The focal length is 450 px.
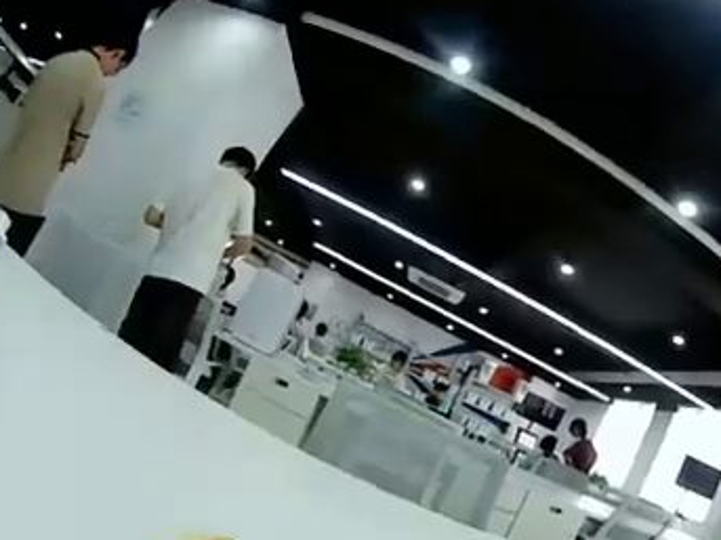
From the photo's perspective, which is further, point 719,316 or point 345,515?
point 719,316

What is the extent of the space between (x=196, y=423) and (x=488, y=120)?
122.20 inches

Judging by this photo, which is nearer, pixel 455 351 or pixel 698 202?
pixel 698 202

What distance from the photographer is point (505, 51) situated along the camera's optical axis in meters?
2.460

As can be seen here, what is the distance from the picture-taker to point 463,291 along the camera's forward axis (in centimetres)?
490.5

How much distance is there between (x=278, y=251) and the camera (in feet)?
17.391

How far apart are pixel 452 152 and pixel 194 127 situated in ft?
7.325

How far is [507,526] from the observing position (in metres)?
1.945

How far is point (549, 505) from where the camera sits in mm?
1956

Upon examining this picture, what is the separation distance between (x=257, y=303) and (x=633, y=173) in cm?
259.5

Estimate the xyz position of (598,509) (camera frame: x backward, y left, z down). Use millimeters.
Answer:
(-2185, -1437, 1502)

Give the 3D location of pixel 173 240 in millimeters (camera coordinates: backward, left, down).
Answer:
(-1903, 865, -157)

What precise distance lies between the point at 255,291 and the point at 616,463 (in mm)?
4864

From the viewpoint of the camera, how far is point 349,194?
5320 mm

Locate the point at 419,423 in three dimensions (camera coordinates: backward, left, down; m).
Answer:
(-0.961, -0.127, 0.348)

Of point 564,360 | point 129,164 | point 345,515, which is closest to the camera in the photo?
point 345,515

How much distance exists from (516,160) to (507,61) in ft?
3.365

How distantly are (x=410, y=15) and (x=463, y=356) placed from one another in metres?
3.660

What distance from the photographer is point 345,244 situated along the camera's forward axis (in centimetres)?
522.6

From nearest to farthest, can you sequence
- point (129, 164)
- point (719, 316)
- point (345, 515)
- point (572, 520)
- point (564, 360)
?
point (345, 515)
point (572, 520)
point (129, 164)
point (719, 316)
point (564, 360)

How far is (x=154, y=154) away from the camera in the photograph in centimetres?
239.7

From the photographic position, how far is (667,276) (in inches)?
130.10
